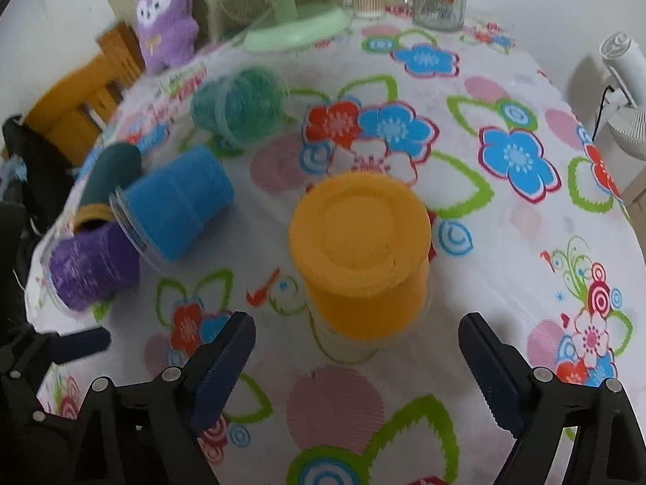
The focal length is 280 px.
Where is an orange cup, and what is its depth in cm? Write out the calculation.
Pixel: (362, 230)
Opposite edges: (291, 252), (427, 261)
Size in pixels = sqrt((427 - 291)^2 + (261 - 252)^2) = 136 px
Actual size ≈ 4.8 cm
Distance = focal length * actual size / size in pixels = 280 * 4.8 / 136 = 9.9 cm
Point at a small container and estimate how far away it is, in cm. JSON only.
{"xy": [369, 0], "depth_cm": 32.7}
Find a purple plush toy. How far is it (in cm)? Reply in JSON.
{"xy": [167, 39], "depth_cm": 30.7}
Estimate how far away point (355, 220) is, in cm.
10.2
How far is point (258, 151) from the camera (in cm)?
23.3
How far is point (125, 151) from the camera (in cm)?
21.0
